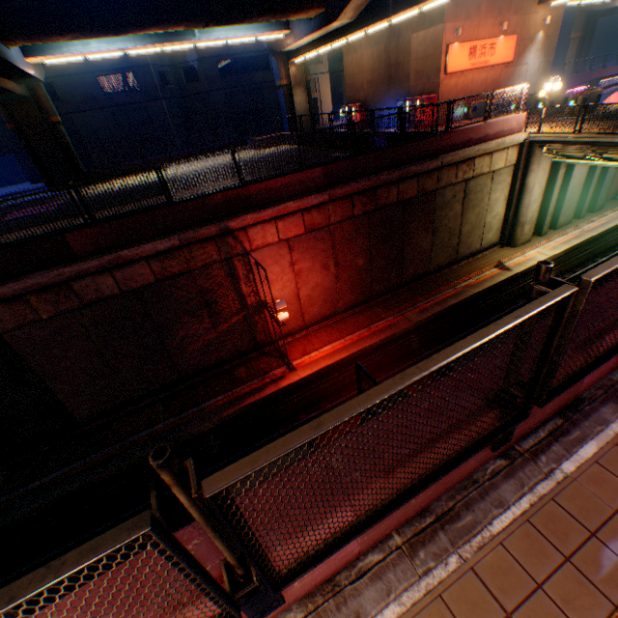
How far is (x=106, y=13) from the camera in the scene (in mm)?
15523

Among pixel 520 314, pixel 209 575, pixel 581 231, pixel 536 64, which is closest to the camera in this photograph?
pixel 209 575

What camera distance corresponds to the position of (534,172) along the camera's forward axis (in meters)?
16.7

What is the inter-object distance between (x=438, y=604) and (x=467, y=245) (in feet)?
61.7

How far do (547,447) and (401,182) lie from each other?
13028 mm

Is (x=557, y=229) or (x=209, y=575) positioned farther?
(x=557, y=229)

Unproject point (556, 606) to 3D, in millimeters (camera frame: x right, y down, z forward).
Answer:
(1852, 2228, 2311)

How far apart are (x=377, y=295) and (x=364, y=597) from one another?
48.5 ft

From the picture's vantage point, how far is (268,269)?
1296 cm

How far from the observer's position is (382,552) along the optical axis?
8.84 ft

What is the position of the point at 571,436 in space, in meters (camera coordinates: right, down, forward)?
(2.79, 1.36, 3.29)

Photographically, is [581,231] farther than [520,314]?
Yes

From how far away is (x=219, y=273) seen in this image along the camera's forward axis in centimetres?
1206

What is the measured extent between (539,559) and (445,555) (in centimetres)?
73

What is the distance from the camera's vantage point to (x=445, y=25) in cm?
2000

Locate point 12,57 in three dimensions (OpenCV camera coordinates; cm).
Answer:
(-1509, -1278, 1570)

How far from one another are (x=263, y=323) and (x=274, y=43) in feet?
87.4

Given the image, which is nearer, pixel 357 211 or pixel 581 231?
pixel 357 211

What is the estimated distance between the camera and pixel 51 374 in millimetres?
10930

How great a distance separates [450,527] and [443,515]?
0.10 m

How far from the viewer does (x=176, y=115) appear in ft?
120

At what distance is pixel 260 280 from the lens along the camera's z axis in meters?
11.8

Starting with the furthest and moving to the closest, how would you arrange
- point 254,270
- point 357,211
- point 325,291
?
point 325,291
point 357,211
point 254,270
